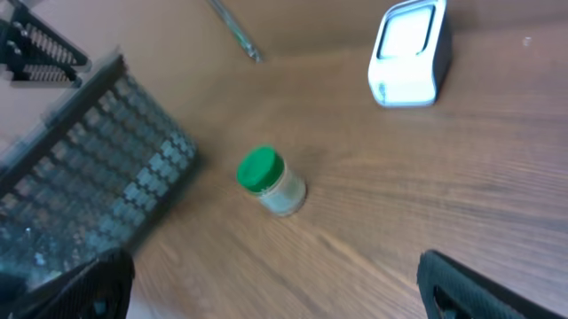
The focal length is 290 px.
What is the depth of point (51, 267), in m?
0.496
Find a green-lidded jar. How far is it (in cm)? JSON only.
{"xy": [269, 180], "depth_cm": 36.5}
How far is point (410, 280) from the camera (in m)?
0.271
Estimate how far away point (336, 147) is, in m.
0.443
